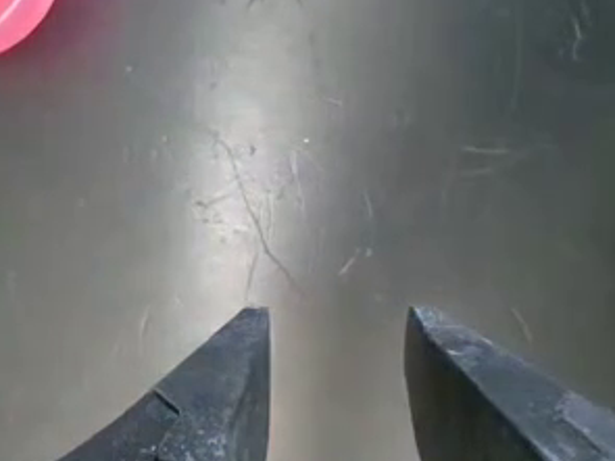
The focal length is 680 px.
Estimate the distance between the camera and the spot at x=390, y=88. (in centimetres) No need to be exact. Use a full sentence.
Along the camera's viewing axis, the spot at x=390, y=88 is 33 cm out.
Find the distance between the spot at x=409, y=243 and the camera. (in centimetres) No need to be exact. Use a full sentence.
Looking through the camera, the spot at x=409, y=243 is about 33 cm away.
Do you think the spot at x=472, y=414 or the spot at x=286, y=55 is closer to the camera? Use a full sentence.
From the camera's viewpoint, the closer of the spot at x=472, y=414 and the spot at x=286, y=55 is the spot at x=472, y=414.
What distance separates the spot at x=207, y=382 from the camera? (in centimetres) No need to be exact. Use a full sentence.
The distance between the lens and the spot at x=207, y=382 is 8 cm.
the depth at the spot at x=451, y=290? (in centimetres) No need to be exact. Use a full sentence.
From the viewpoint of this photo, the spot at x=451, y=290 is 33 cm away.
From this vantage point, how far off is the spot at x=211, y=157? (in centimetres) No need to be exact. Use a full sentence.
In camera coordinates, the spot at x=211, y=157 has a depth of 34 cm.
